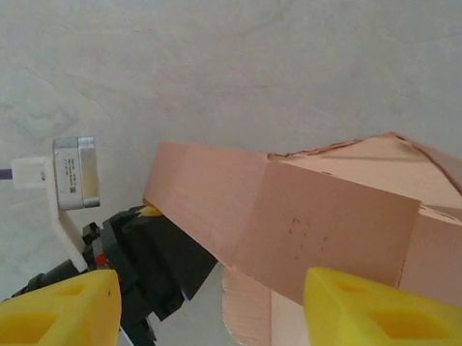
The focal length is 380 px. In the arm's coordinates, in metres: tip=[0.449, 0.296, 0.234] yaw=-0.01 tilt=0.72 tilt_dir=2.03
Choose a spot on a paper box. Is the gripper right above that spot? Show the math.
Paper box: pixel (384, 209)
Where the gripper would land: (241, 272)
Gap right in the image ≈ 0.041 m
Gap up in the image ≈ 0.019 m
Image right, in the arm's axes = (cos(yaw), sin(yaw)) = (cos(-0.01), sin(-0.01)) = (1.000, -0.010)
Image up, in the arm's axes = (-sin(yaw), cos(yaw)) = (0.010, 1.000)
Move = gap right × image right + gap up × image up = 0.041 × (1.000, -0.010) + 0.019 × (0.010, 1.000) = (0.041, 0.019) m
Target = tip + move = (0.449, 0.296) + (0.041, 0.019) = (0.490, 0.315) m
Distance to move = √(0.041² + 0.019²) = 0.045 m
Lined up (within 0.02 m)? 0.045 ≥ 0.02, so no
